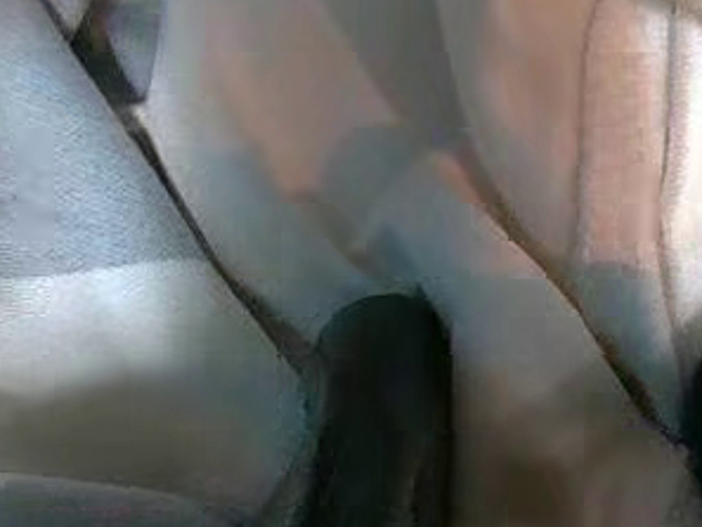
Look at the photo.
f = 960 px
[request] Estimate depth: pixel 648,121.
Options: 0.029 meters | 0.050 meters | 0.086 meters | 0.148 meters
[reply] 0.086 meters
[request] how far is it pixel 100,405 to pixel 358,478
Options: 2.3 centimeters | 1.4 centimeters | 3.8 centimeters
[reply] 3.8 centimeters
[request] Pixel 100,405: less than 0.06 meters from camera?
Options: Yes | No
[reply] No
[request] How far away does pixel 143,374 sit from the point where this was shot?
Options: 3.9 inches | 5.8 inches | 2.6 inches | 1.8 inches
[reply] 3.9 inches
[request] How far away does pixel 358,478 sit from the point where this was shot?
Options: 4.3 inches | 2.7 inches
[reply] 2.7 inches
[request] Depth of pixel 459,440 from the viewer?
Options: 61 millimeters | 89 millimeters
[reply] 89 millimeters
